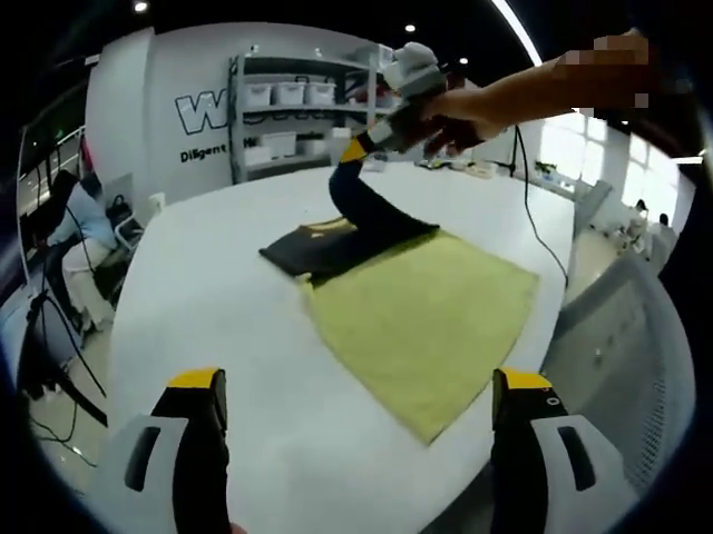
camera depth of the spot at 414,412: 0.174 meters
distance from camera to the spot at 221,186: 2.162 meters
depth offset the spot at 207,267 relative to the spot at 502,333: 0.106 meters
the spot at 485,161 z distance from camera: 1.735 meters
depth to the spot at 409,431: 0.159 meters
viewer distance to the spot at 411,448: 0.145 meters
Euclidean distance the spot at 502,333 to the spot at 485,161: 2.012 meters
the spot at 411,448 → the spot at 207,267 length: 0.402 meters
